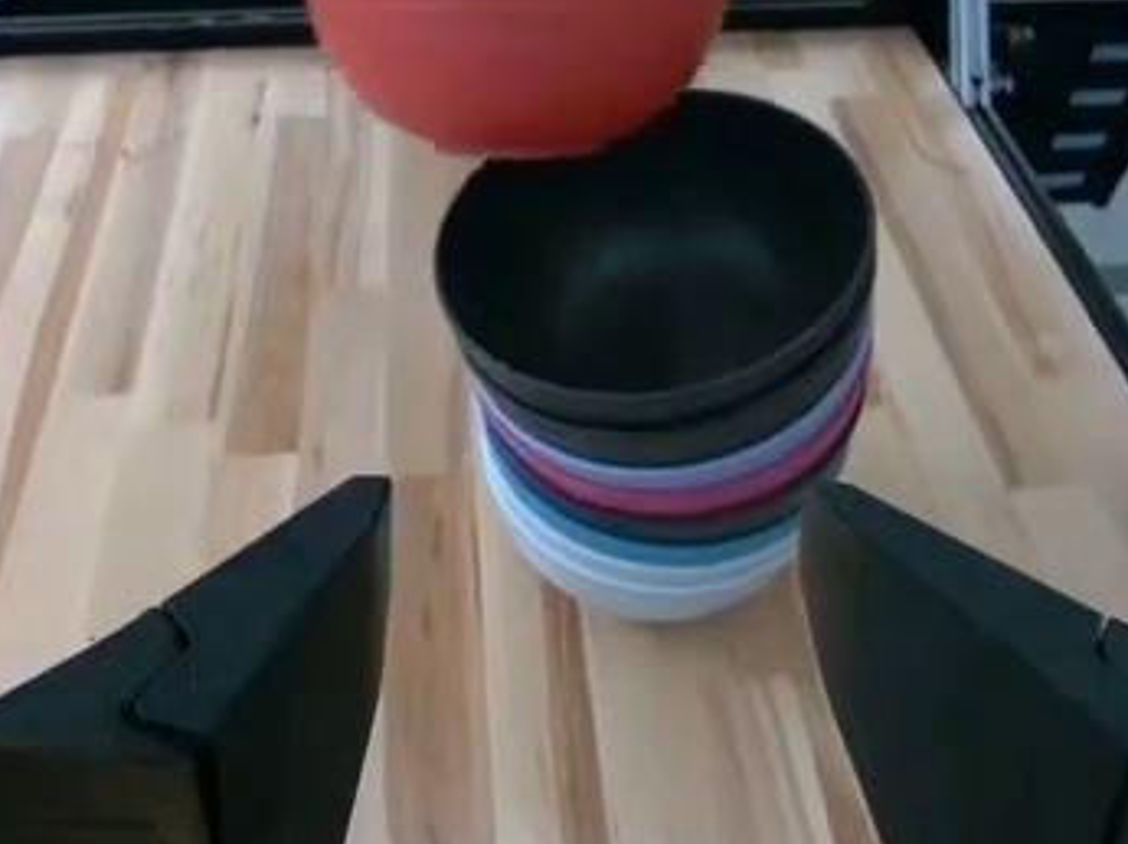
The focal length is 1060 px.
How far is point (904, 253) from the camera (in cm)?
65.0
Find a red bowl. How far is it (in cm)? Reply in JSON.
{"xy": [518, 27], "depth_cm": 30.7}
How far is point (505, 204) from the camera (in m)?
0.398
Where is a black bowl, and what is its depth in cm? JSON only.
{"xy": [655, 269], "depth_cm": 41.4}
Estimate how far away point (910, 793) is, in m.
0.086
